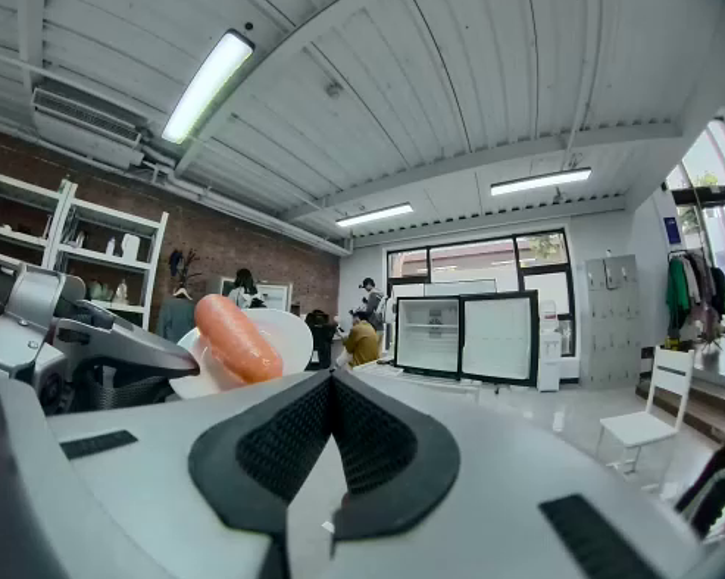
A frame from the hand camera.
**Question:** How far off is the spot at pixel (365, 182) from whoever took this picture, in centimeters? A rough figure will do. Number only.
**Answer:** 277

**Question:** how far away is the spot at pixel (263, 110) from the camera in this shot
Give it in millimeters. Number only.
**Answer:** 1499

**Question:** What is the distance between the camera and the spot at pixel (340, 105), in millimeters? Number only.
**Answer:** 1530

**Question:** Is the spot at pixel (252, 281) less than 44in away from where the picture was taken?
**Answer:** no

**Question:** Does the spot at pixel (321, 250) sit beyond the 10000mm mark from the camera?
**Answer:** no

